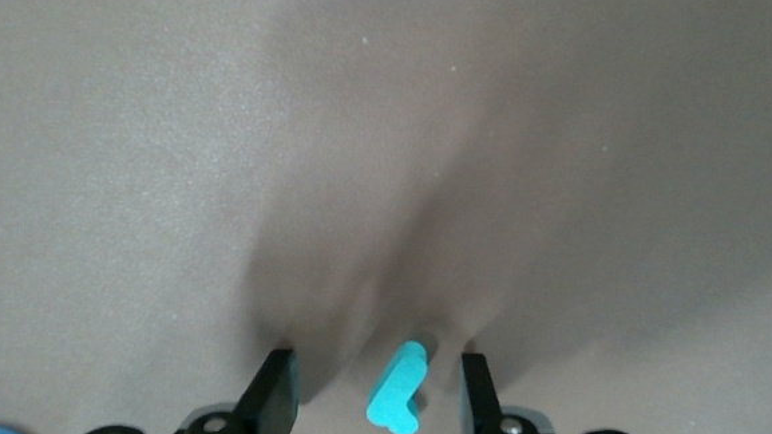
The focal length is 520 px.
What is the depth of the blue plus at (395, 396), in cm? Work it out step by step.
Real size ≈ 2.6 cm
Endpoints: (390, 431), (404, 344)
Apparent size = √((404 - 390)² + (431 - 344)²) = 88 px
Depth = focal length × real size / apparent size = 520 × 2.6 / 88 = 15.4 cm
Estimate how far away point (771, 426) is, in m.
0.17
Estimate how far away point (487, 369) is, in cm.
14.4
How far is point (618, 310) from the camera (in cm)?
15.3
